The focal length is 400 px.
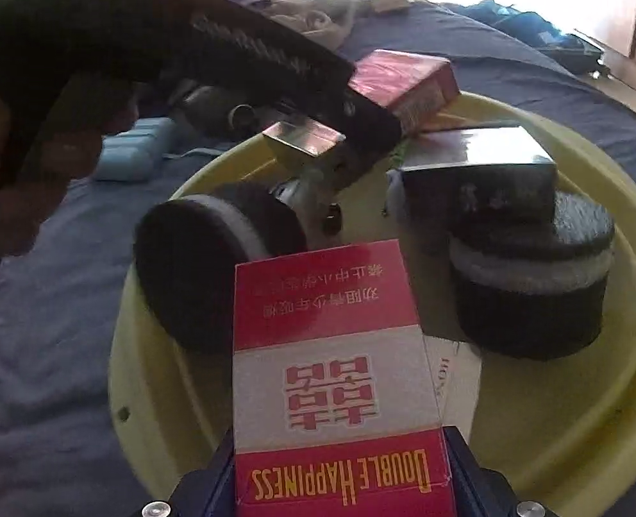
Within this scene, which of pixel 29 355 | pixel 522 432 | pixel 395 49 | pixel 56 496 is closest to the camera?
pixel 522 432

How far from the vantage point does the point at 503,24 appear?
1338 mm

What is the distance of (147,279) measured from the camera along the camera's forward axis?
17.1 centimetres

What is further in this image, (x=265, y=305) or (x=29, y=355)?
(x=29, y=355)

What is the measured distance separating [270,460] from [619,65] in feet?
6.656

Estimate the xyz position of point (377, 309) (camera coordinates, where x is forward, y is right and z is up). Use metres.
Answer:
(0.113, 0.017, -0.014)

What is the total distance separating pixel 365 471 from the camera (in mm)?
86

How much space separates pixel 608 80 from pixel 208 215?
76.77 inches

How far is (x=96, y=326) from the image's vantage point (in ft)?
0.951

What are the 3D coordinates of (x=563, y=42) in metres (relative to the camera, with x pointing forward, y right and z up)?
(1.288, 0.981, 0.963)

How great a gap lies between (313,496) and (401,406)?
0.032 meters

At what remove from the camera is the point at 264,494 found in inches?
3.39

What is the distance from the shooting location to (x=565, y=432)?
139mm

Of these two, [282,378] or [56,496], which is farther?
[56,496]

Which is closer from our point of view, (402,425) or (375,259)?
(402,425)

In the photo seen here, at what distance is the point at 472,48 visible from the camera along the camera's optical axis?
440mm

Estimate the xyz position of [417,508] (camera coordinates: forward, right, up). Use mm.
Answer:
(78, 23, -57)

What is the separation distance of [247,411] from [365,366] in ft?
0.110

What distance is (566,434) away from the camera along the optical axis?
0.138m

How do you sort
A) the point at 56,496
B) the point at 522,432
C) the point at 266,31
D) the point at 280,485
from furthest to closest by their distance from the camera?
the point at 56,496 > the point at 522,432 > the point at 266,31 > the point at 280,485

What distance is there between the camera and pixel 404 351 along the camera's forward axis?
0.341 feet

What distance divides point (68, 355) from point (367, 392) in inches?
10.99

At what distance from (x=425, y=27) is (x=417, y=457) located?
0.565 meters
